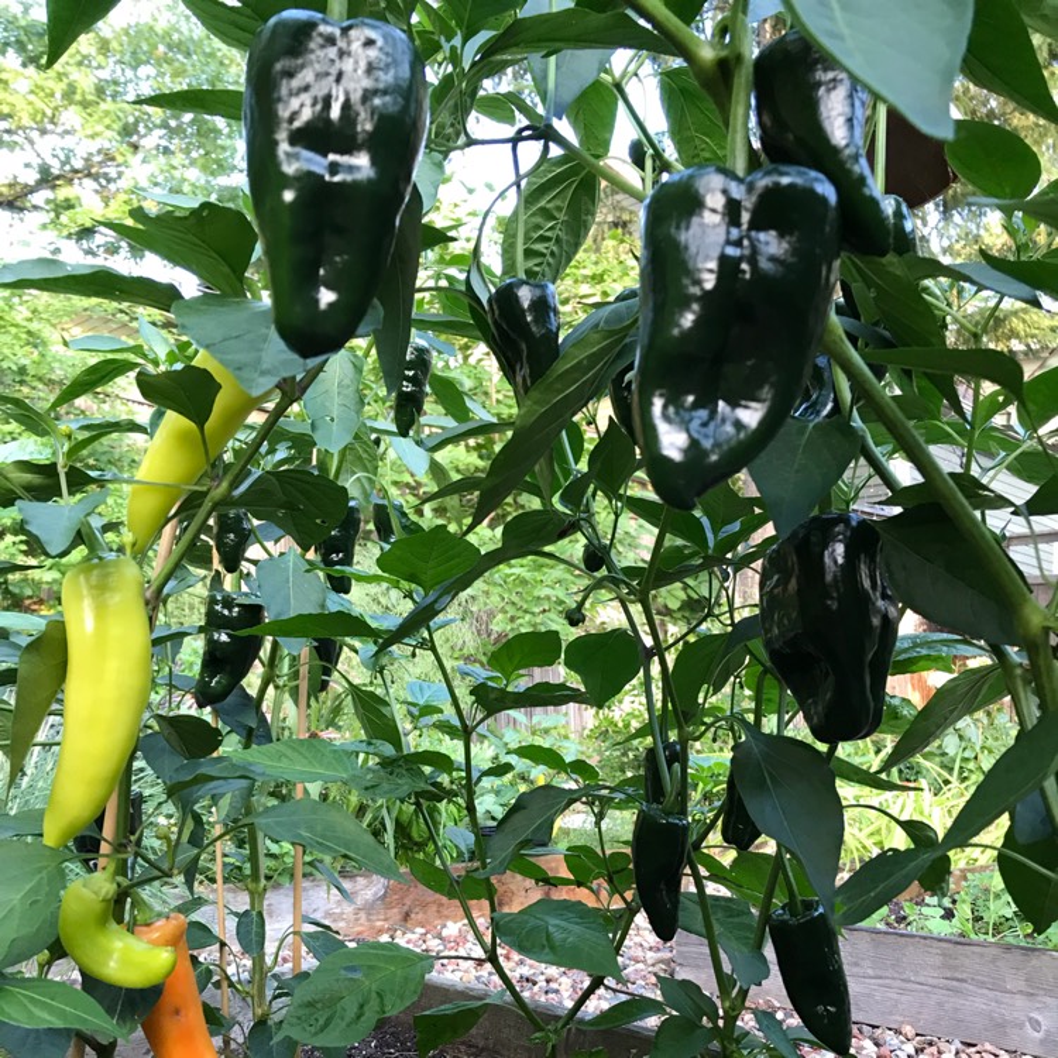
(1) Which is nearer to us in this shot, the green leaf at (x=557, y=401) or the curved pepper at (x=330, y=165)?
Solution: curved pepper
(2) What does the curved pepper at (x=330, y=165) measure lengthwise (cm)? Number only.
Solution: 11.0
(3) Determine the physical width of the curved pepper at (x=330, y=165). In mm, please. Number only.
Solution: 55
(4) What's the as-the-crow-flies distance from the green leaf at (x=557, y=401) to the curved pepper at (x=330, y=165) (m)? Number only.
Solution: 0.148
